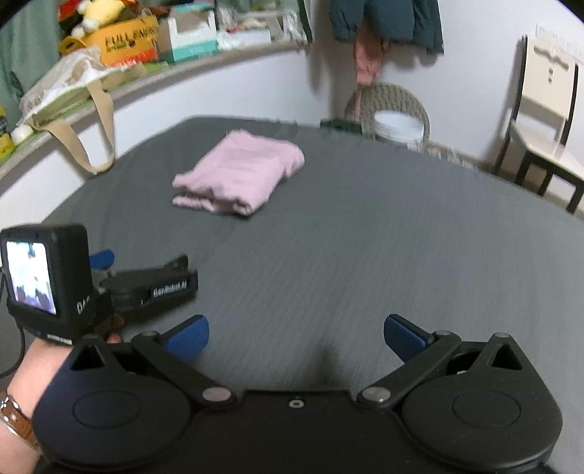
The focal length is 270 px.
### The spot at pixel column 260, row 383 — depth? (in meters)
roughly 0.195 m

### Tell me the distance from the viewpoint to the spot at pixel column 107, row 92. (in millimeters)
roughly 388 mm

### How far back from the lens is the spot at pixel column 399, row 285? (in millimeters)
roughly 252 mm

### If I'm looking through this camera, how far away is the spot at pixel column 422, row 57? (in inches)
roughly 41.2 in

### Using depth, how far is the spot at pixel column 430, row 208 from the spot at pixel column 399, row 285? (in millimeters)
roughly 142 mm

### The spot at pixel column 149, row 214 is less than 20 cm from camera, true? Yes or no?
no

